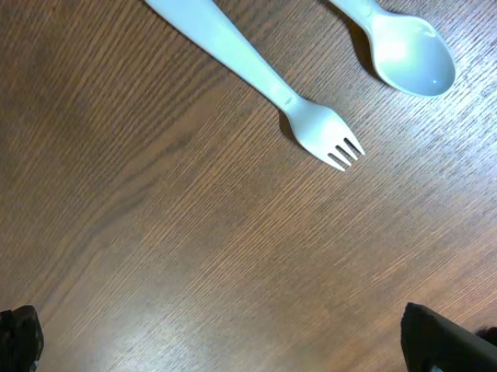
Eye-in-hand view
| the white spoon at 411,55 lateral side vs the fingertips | right |
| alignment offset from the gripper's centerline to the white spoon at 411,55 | right 0.104 m and up 0.061 m |
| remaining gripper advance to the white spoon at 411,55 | 0.129 m |
